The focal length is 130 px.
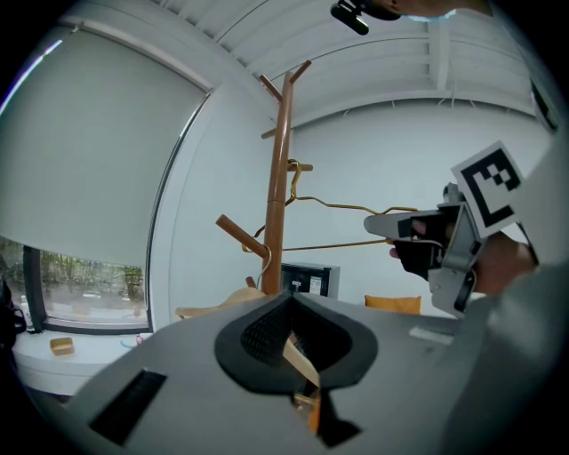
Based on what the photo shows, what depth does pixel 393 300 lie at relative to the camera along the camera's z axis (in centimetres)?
69.4

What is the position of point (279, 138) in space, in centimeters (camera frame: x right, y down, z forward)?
(-1.3, -18.3, 24.7)

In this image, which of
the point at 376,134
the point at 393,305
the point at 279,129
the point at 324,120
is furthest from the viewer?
the point at 324,120

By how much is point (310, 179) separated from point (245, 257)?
100.8cm

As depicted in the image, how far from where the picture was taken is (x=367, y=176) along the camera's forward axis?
3.441 feet

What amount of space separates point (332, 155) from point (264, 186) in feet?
2.567

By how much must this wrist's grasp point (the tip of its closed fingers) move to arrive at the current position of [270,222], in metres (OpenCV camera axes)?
(-0.033, -0.060, 0.110)

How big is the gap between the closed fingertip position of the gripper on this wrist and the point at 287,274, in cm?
79.4

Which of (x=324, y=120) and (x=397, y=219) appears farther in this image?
(x=324, y=120)

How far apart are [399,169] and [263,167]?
1.294 m

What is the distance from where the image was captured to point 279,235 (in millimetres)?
221

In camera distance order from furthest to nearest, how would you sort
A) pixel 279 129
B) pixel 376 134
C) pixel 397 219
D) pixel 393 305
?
pixel 376 134 > pixel 393 305 > pixel 279 129 > pixel 397 219

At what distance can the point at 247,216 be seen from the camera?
1.144 metres

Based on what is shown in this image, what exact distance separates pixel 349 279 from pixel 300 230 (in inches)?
24.76

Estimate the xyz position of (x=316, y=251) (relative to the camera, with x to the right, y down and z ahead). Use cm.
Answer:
(27.3, 23.1, 119.4)

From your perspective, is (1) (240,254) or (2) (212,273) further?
(1) (240,254)

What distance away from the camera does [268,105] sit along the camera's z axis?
1.249 metres

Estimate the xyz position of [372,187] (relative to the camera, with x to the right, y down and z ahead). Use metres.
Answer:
(0.741, -0.343, 1.018)

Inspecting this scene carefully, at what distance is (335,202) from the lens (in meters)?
1.175

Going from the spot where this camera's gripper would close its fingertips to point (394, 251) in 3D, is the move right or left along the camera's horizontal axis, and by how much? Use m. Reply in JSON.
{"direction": "right", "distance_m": 0.146}

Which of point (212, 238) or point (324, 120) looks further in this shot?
point (324, 120)

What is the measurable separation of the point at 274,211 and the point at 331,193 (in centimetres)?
112.5

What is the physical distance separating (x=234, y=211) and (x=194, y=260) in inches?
18.84

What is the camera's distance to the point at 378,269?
35.08 inches

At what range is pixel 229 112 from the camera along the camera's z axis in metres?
0.958

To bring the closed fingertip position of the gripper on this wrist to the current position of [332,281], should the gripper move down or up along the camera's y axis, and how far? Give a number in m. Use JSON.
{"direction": "down", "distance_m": 0.303}

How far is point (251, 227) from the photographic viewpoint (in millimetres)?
1175
